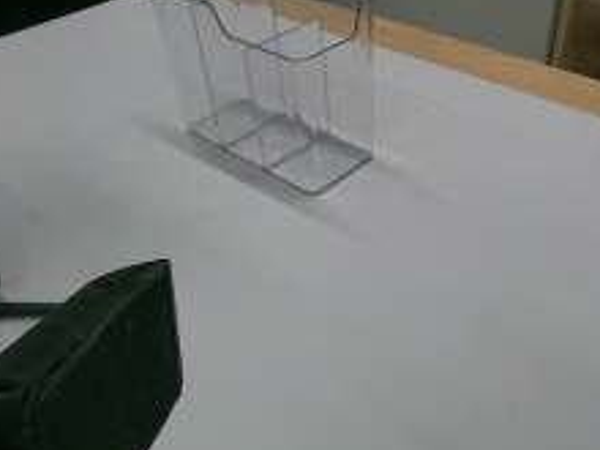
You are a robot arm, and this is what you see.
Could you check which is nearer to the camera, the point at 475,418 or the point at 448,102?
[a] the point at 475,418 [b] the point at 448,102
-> a
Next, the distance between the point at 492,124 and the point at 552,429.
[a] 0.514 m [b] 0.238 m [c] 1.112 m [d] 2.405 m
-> b
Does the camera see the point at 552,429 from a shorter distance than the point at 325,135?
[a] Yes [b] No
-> a
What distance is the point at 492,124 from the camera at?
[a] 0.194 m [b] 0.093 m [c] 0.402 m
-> c
